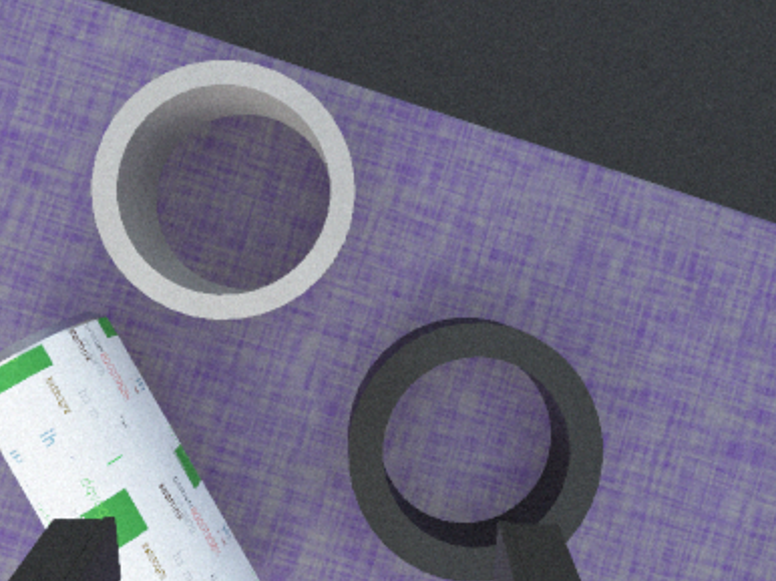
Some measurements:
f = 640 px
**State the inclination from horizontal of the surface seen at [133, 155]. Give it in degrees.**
89

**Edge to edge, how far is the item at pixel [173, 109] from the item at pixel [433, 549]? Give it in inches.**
1.7

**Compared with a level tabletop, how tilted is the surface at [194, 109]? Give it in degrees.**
90

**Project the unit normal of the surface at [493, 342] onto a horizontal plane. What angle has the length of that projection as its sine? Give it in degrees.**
0

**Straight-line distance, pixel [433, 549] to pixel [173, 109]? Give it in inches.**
7.8

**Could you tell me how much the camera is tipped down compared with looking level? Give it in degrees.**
85

